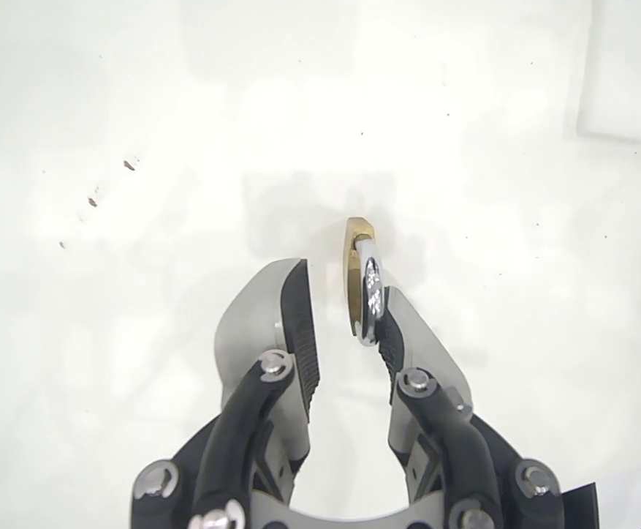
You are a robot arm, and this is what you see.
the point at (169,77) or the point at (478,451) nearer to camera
point at (478,451)
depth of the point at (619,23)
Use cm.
13.8
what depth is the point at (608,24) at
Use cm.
13.9
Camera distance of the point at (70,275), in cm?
16.9
